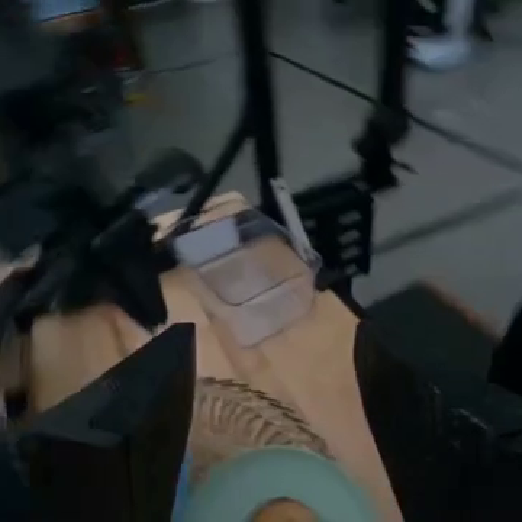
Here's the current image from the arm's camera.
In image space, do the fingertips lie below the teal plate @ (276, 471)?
no

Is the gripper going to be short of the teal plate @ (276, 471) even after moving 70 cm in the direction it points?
no

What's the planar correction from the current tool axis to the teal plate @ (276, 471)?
right: 2.5 cm and down: 32.4 cm

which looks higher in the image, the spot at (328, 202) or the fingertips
the spot at (328, 202)

